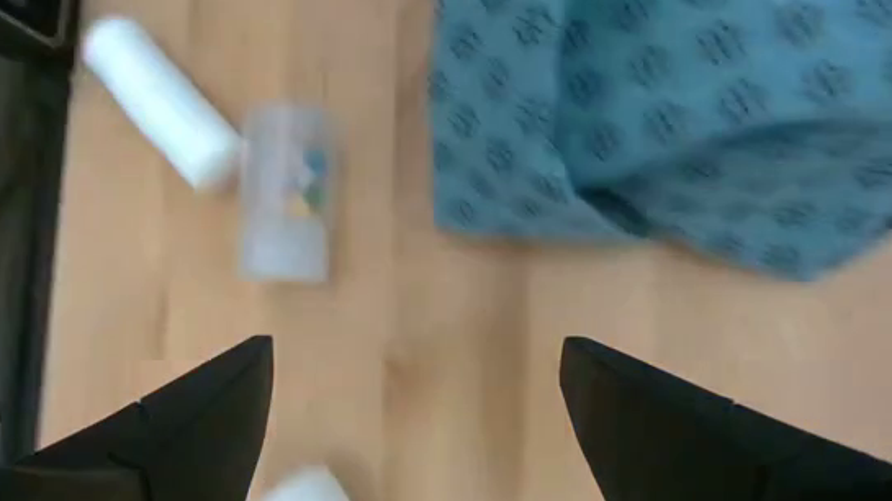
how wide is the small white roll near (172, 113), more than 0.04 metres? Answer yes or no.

no

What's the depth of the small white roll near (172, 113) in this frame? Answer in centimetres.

Around 20.6 centimetres.

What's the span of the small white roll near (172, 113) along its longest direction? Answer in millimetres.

I make the small white roll near (172, 113) about 84 millimetres.

